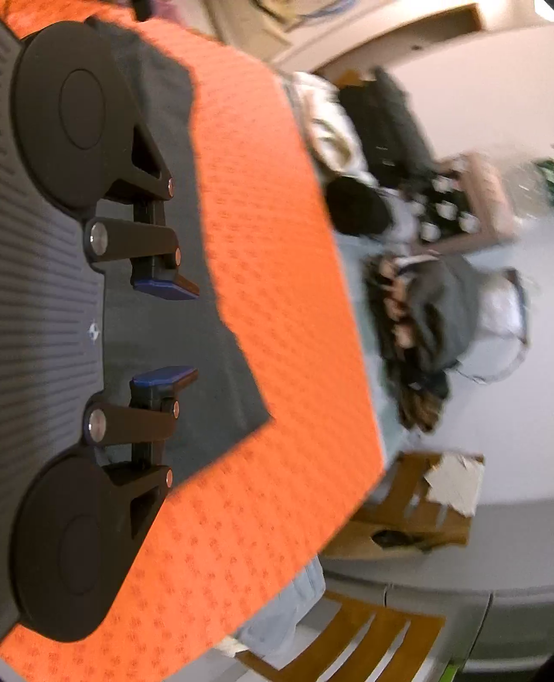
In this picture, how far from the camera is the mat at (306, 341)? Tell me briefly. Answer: Roughly 38.8 cm from the viewpoint.
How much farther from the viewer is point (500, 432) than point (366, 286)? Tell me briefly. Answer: It's 38.6 cm deeper.
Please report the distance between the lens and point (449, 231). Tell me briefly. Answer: About 76.2 cm from the camera.
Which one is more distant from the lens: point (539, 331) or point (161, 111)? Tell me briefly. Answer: point (539, 331)
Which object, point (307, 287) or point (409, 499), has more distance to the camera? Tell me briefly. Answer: Point (409, 499) is further.
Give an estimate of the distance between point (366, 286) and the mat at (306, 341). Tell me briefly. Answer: They're about 23.0 cm apart.
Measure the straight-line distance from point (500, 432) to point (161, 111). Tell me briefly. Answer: About 135.9 cm, straight-line.
